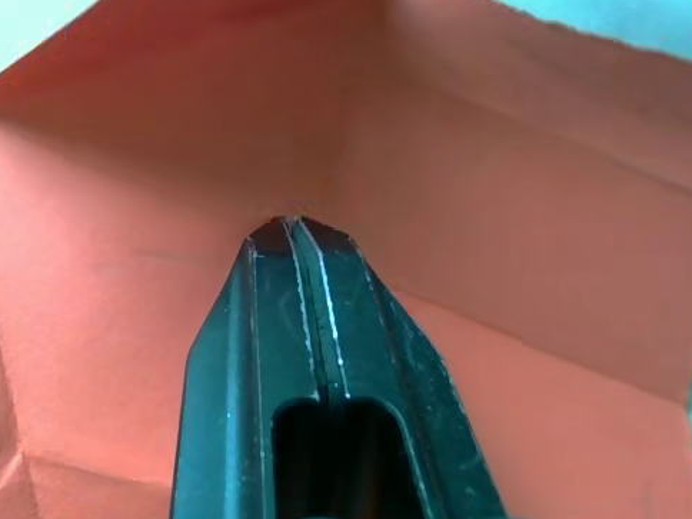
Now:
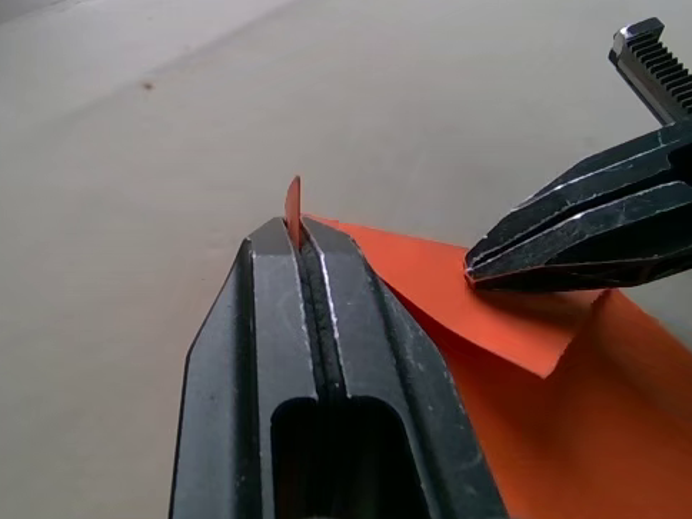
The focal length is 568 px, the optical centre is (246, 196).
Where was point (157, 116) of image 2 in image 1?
out of view
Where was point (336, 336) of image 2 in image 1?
on the gripper
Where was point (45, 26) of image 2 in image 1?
out of view
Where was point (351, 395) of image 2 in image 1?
on the gripper
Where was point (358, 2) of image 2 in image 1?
out of view
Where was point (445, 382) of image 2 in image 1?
on the gripper
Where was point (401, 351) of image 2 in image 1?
on the gripper
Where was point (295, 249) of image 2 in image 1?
on the gripper
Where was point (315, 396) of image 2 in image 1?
on the gripper
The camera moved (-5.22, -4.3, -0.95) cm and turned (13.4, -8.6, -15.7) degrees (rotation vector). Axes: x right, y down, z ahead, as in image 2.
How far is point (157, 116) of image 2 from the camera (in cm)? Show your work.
Match in image 1: out of view, so can't triangulate
Depth ≈ 19.6 cm
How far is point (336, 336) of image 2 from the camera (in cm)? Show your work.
Match in image 1: it moves with the camera, so can't triangulate
Depth ≈ 6.6 cm
